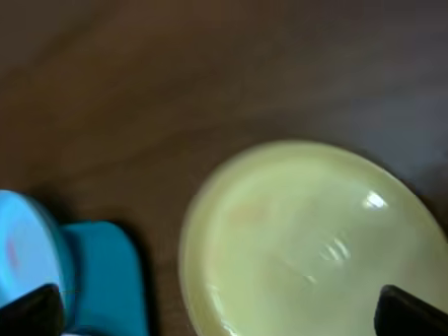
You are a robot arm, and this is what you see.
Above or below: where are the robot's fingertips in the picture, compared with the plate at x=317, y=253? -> below
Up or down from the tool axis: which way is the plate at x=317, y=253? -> down
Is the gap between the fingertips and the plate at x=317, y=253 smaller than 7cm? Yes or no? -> no
